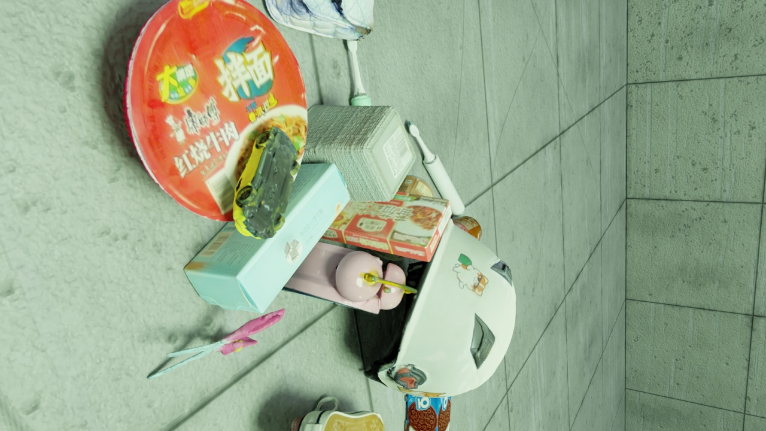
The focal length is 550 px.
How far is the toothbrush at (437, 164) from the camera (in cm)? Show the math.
Edge pixels: (408, 121), (459, 215)
True size across the view ~ 17.4 cm
Size in pixels = sqrt((459 - 408)**2 + (215 - 121)**2) = 107 px
Depth = focal length * true size / size in pixels = 550 * 17.4 / 107 = 89.4 cm
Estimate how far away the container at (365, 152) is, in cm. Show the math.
Edge pixels: (303, 154), (415, 154)
True size across the view ~ 12.7 cm
Size in pixels = 415 - 303 = 112 px
Depth = focal length * true size / size in pixels = 550 * 12.7 / 112 = 62.4 cm
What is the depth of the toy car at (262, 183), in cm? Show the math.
Edge pixels: (279, 128), (247, 236)
True size across the view ~ 9.8 cm
Size in pixels = sqrt((279 - 247)**2 + (236 - 128)**2) = 113 px
Depth = focal length * true size / size in pixels = 550 * 9.8 / 113 = 47.7 cm
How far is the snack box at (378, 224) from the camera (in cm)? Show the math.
Edge pixels: (342, 210), (443, 232)
True size across the view ~ 12.1 cm
Size in pixels = sqrt((443 - 342)**2 + (232 - 210)**2) = 103 px
Depth = focal length * true size / size in pixels = 550 * 12.1 / 103 = 64.6 cm
